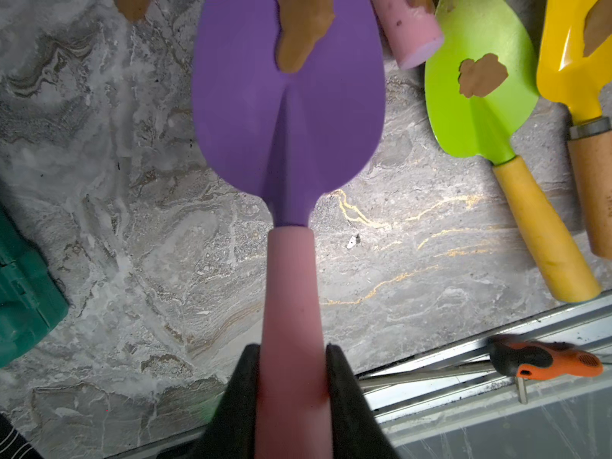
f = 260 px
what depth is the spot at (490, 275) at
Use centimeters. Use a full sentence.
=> Relative to the camera, the spot at (490, 275) sits at a depth of 22.0 cm.
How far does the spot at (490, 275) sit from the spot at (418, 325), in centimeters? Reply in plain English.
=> Straight-line distance, the spot at (418, 325) to the spot at (490, 275): 7.2 cm.
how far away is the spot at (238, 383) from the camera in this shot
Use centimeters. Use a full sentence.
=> Measured from the camera, the spot at (238, 383) is 7.1 cm away.
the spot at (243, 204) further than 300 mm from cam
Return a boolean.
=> False
